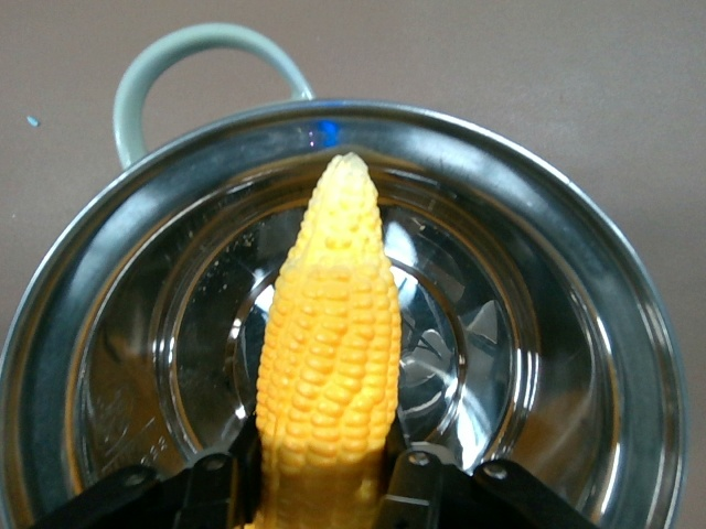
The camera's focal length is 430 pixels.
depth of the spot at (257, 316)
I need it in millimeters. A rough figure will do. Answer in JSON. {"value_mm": 239}
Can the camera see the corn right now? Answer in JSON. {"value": true}
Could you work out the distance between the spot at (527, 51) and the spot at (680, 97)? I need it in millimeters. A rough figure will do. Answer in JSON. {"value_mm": 99}
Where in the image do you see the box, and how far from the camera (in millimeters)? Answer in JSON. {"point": null, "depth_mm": null}
